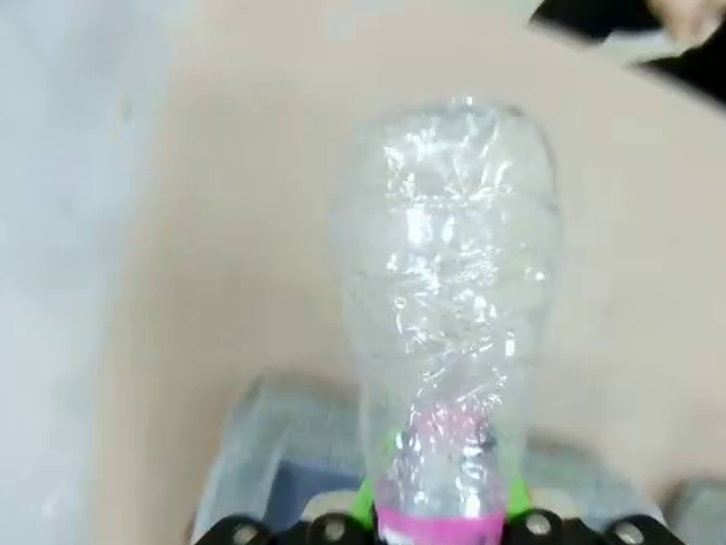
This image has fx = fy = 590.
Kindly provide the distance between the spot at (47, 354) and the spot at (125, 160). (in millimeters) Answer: Roughly 442 millimeters.
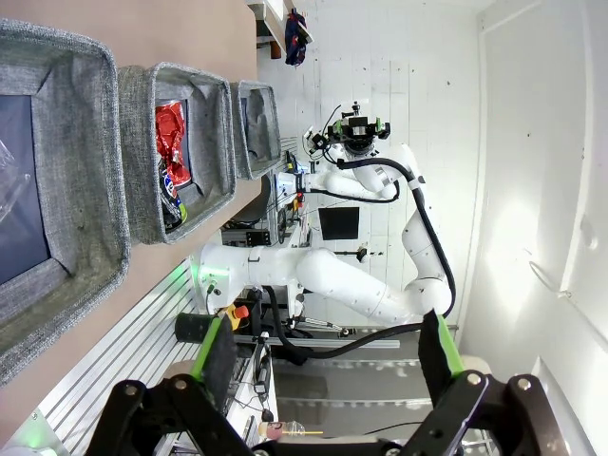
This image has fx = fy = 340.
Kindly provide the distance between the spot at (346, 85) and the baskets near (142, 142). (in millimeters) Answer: Roughly 3434 millimeters.
